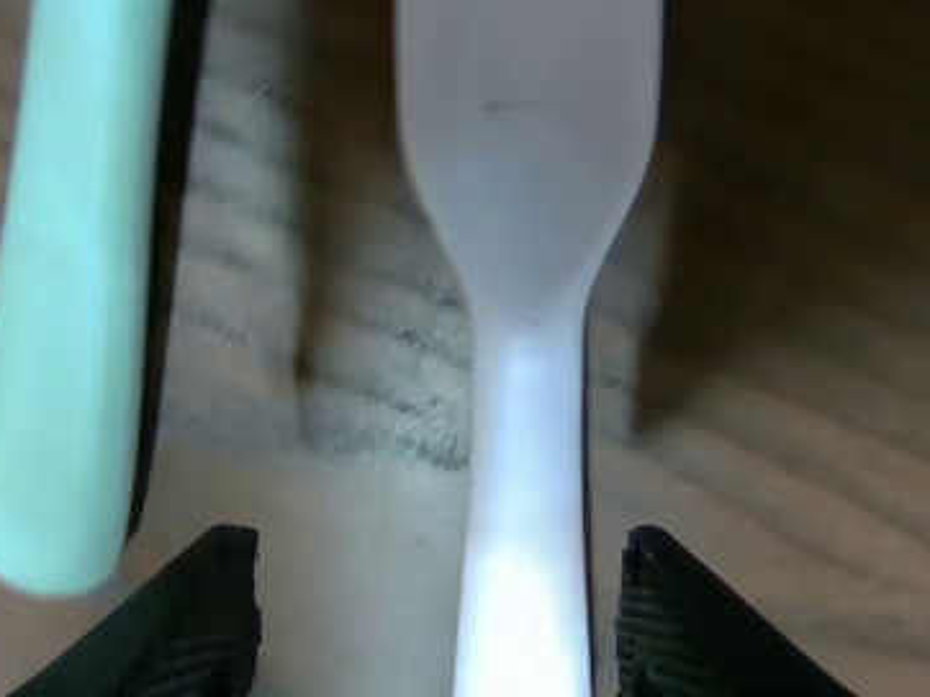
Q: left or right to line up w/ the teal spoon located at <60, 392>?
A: Left
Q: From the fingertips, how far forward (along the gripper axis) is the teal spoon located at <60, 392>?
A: 15 mm
